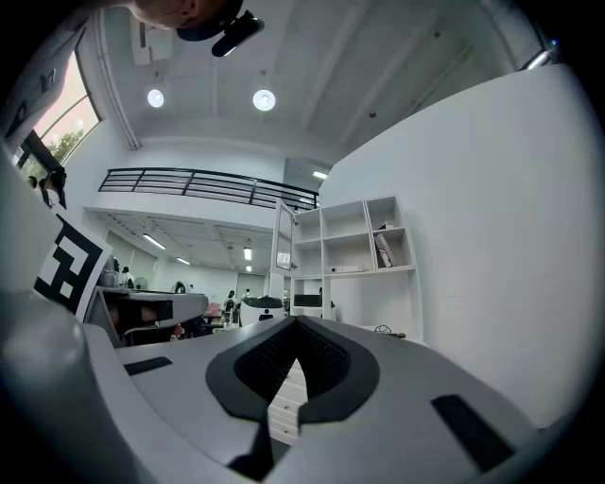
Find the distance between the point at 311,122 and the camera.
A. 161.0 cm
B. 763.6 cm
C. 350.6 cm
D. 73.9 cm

C

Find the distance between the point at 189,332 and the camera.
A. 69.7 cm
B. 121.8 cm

B

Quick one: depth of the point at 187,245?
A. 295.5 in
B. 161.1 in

B

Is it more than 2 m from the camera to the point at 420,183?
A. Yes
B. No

B

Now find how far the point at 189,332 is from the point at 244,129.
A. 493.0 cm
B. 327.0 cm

A

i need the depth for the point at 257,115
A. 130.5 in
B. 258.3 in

A

